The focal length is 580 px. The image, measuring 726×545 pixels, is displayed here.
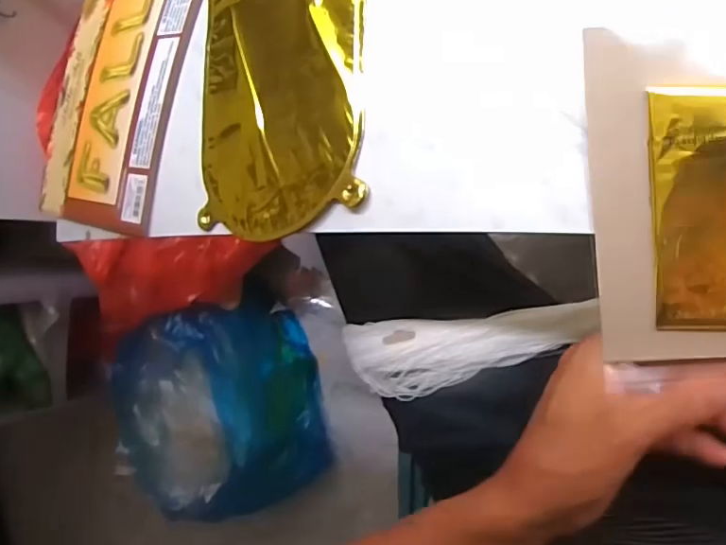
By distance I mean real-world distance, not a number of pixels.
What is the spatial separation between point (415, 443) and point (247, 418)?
0.43 m

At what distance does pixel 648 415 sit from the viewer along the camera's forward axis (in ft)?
0.79

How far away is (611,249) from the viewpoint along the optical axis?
25.4 centimetres

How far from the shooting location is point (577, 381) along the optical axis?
268mm

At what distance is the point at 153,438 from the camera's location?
98.7 centimetres

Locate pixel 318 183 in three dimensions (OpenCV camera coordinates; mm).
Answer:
(-26, -48, 320)

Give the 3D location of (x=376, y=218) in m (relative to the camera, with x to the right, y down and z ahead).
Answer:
(0.007, -0.028, 0.311)

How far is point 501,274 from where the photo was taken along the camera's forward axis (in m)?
0.48

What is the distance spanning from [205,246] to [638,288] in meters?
0.73

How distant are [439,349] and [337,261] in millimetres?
124

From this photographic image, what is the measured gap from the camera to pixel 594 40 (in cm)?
24.1

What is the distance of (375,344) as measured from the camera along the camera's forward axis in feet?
1.57

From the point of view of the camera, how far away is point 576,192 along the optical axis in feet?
0.85

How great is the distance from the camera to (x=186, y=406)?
91.9cm

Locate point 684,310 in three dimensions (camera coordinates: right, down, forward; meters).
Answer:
(0.146, 0.017, 0.238)
